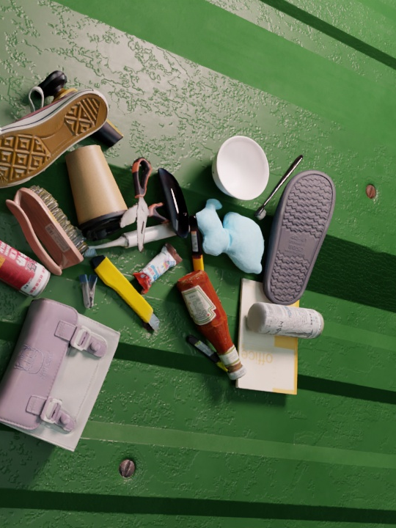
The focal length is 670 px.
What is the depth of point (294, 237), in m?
1.262
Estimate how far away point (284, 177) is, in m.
1.328
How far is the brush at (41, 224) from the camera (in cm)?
105.7
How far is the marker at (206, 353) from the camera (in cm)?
122.6
